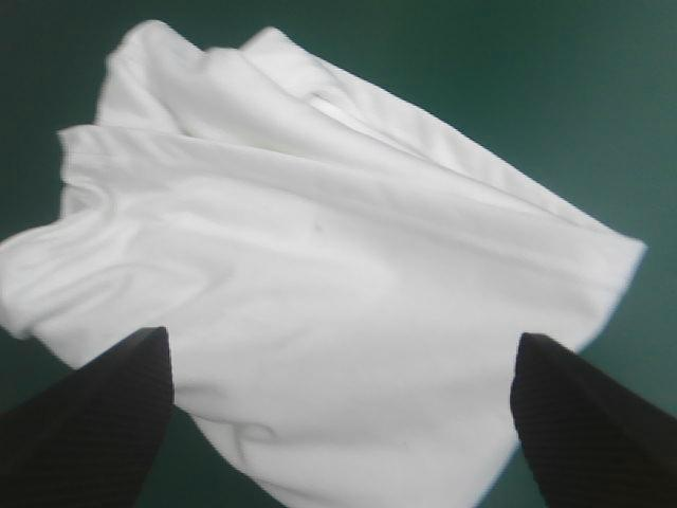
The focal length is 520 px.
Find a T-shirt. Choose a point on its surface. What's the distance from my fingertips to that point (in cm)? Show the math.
Where the fingertips would meet: pixel (343, 366), depth: about 12.2 cm
T-shirt: pixel (318, 287), depth: about 26.5 cm
Ahead = object depth - fingertip depth = 26.5 - 12.2 = 14.3 cm
Right of the fingertips: about -1.1 cm
Down from the fingertips: about -0.3 cm
Straight-line distance = sqrt(ahead^2 + right^2 + down^2) = sqrt(14.3^2 + (-1.1)^2 + (-0.3)^2) = 14.3 cm
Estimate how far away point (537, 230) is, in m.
0.233
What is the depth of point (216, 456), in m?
0.275
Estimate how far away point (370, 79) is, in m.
0.278
